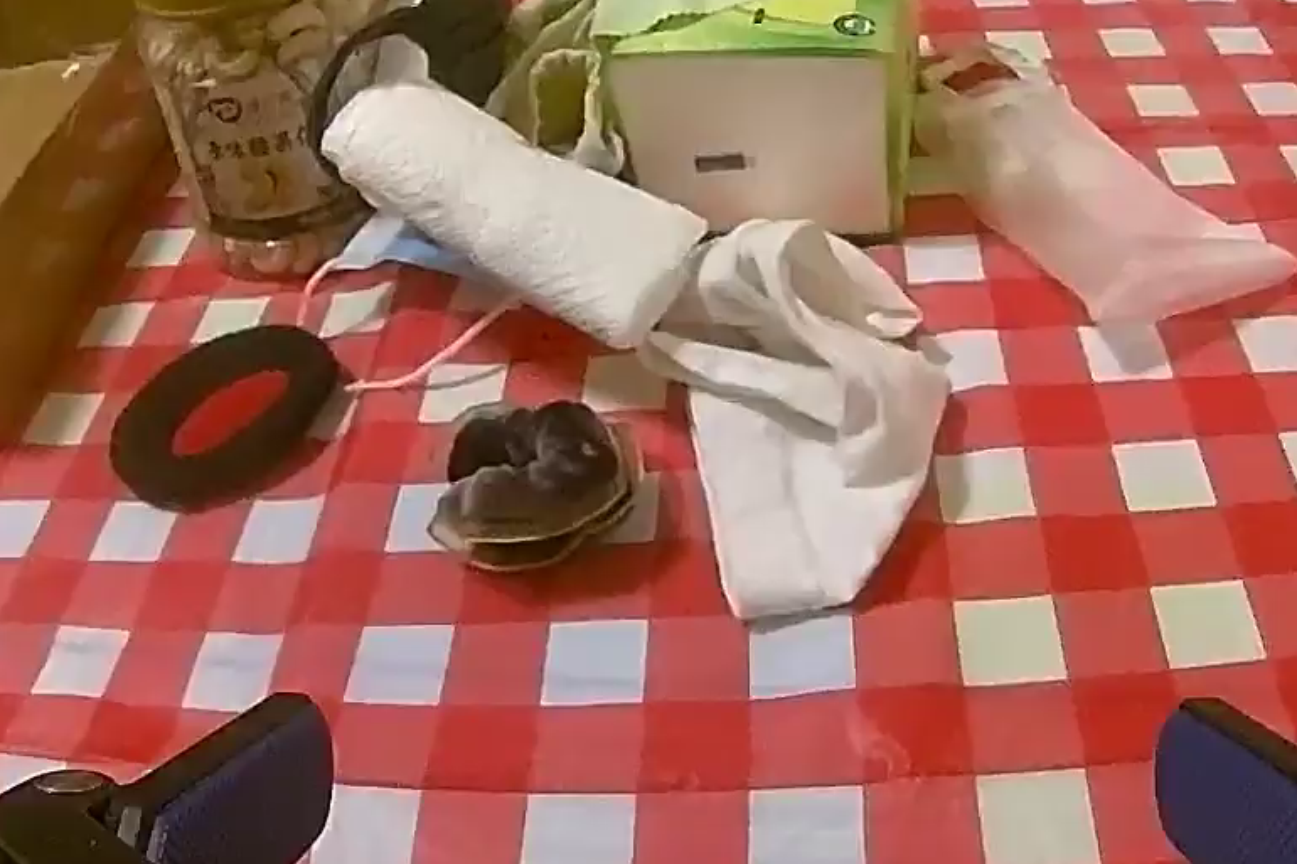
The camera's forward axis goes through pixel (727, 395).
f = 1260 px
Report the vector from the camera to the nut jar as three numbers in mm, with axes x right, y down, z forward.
(-172, -119, 414)

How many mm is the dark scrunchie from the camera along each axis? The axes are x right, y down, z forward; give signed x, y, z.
(-54, 22, 328)

